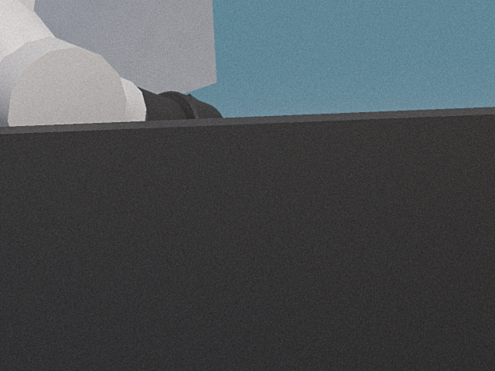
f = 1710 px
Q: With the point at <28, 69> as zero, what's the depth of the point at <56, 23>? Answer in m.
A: ~5.26 m.
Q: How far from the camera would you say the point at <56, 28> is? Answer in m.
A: ~6.41 m.
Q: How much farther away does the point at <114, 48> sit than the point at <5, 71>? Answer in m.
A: ~5.53 m.
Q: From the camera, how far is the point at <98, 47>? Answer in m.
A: ~6.62 m.
